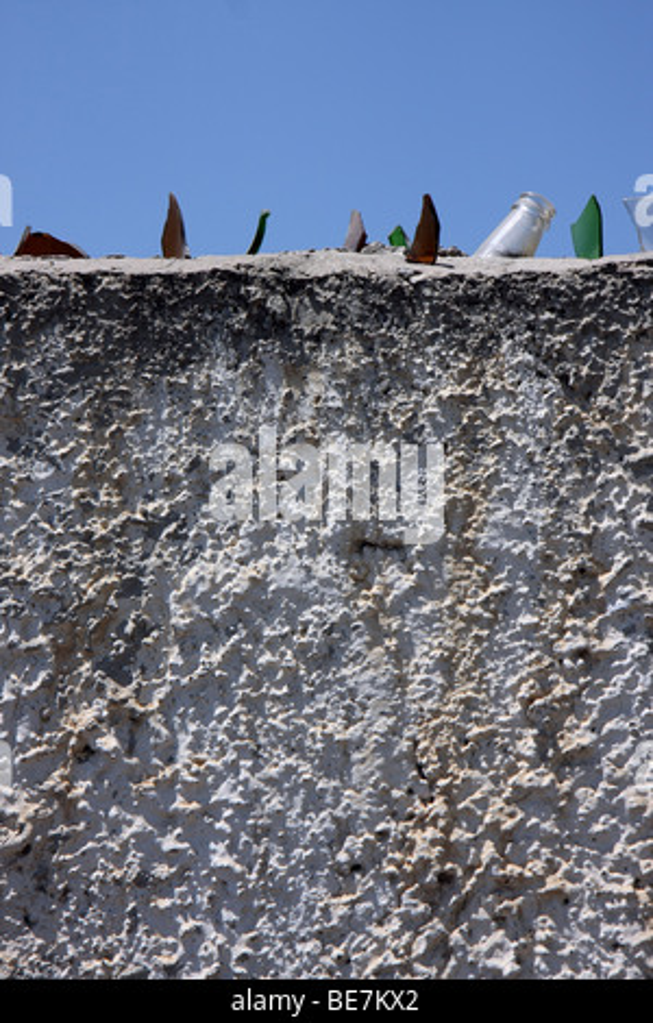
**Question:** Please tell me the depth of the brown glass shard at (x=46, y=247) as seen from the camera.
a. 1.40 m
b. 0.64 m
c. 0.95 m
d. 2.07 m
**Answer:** a. 1.40 m

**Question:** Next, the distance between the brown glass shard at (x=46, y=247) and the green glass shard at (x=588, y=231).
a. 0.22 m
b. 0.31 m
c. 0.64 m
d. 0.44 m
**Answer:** d. 0.44 m

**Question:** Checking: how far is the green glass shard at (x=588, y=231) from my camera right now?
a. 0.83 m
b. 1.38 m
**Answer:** b. 1.38 m

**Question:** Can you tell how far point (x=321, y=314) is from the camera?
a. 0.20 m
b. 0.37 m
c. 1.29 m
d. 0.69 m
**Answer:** c. 1.29 m

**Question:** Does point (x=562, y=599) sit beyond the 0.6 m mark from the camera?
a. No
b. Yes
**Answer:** b. Yes

